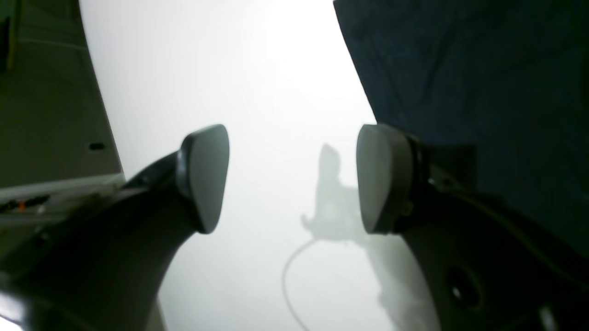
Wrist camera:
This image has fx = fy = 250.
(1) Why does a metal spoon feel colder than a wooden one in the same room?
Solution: Metal conducts heat away from your hand faster than wood does.
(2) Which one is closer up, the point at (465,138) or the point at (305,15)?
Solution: The point at (465,138)
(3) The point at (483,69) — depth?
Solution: 0.169 meters
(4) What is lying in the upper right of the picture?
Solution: A piece of dark fabric
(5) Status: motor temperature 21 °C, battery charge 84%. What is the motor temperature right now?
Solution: 21 °C
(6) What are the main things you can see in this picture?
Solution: Gripper fingers, dark cloth, white surface
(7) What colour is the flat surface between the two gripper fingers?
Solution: White
